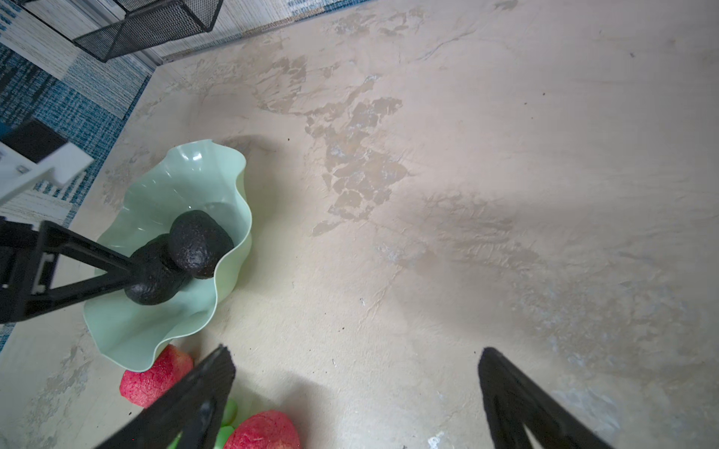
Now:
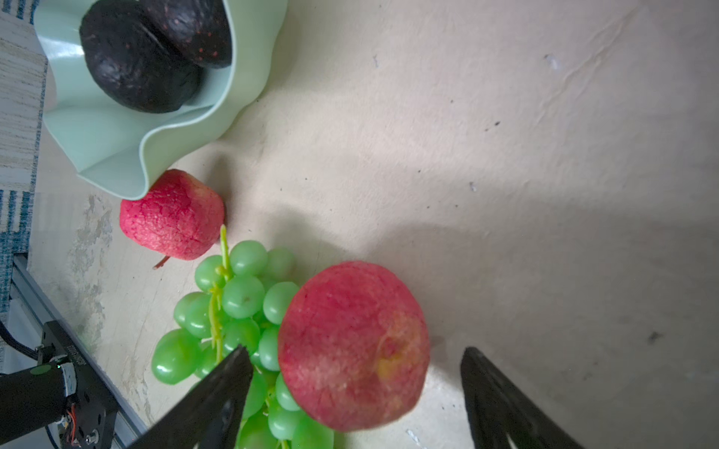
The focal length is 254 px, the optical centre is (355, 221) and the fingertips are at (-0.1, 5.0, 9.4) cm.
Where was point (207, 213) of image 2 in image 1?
[181, 374]
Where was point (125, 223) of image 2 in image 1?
[126, 387]
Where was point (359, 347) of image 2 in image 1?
out of view
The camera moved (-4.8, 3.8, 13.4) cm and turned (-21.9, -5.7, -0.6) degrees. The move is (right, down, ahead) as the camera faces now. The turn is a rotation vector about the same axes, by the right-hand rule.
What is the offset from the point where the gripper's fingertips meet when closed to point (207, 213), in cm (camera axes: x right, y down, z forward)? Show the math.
Same point in image 1: (181, 374)
Lens distortion: small, but non-square pixels can throw off triangulation
Estimated depth ≈ 16.2 cm
Right of the camera = (x − centre x) × depth / focal length = (207 − 355) × 16.2 / 254 = -9.4 cm
Down from the camera = (y − centre y) × depth / focal length = (213 − 221) × 16.2 / 254 = -0.5 cm
From the fingertips = (right, down, depth) − fingertips = (-9.4, -0.5, 16.2) − (-0.1, 5.0, 9.4) = (-9.3, -5.5, 6.8) cm
Would closing now pinch that exact spot? no
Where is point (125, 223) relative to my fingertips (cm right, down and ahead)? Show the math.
Same point in image 1: (126, 387)
Lens distortion: small
Corrected for the turn = (126, 387) rotated by (21.9, 5.7, 0.6) degrees = (194, 263)
Parallax in x = 194 − 125 = 69 px
Pixels from centre = 194 − 355 = -161 px
Depth = (focal length × move right − pixels from centre × move ahead) / parallax = (254 × (-4.8) − (-161) × 13.4) / 69 = (-1219.2 − (-2157.4)) / 69 = 938.2 / 69 = 13.6 cm
Right of the camera = (x − centre x) × depth / focal length = (125 − 355) × 13.6 / 254 = -12.3 cm
Down from the camera = (y − centre y) × depth / focal length = (223 − 221) × 13.6 / 254 = 0.1 cm
From the fingertips = (right, down, depth) − fingertips = (-12.3, 0.1, 13.6) − (-0.1, 5.0, 9.4) = (-12.2, -4.9, 4.2) cm
Would closing now pinch that exact spot? no
